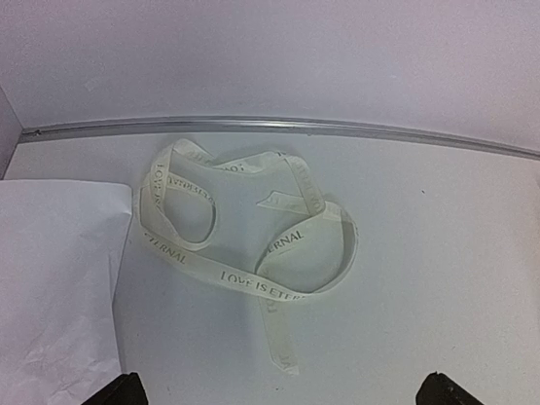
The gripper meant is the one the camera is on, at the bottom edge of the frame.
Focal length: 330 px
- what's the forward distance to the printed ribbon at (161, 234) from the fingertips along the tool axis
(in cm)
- About 27.0 cm, forward only.
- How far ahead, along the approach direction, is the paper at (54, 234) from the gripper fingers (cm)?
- Still 24.8 cm.
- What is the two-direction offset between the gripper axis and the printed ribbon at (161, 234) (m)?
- The sideways and vertical offset from the gripper's axis to the printed ribbon at (161, 234) is 0.148 m left and 0.080 m down.
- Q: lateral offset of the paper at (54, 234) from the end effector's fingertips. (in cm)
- Something like 29.2 cm left.
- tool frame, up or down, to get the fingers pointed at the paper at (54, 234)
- In the end effector's frame, pointing straight at the paper at (54, 234) requires the gripper to move down.
